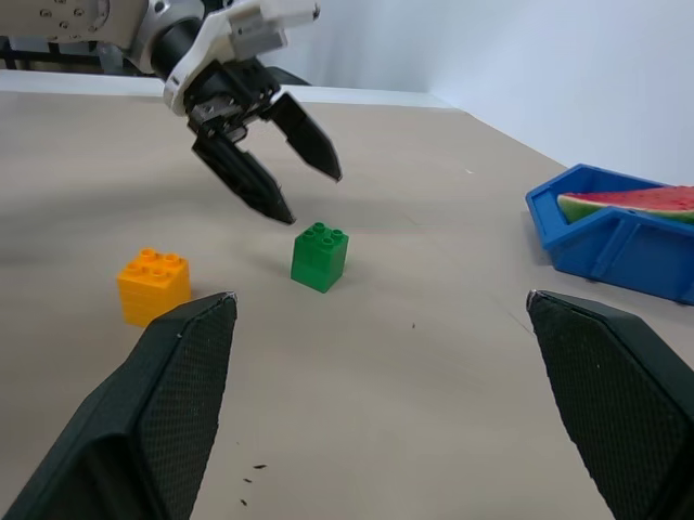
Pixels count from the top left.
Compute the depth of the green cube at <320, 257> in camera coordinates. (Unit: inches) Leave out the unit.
11.6
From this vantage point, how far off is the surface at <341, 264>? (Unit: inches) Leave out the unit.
12.5
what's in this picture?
A tabletop with an orange and a green toy brick, a blue bin holding what looks like a watermelon slice, another robot arm at the top left, and black gripper fingers in the foreground.
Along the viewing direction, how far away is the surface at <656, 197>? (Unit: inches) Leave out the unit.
16.2
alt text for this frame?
Robot gripper view of two toy bricks on a table, with a second robot arm and a blue bin nearby.
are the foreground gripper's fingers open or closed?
They're wide open.
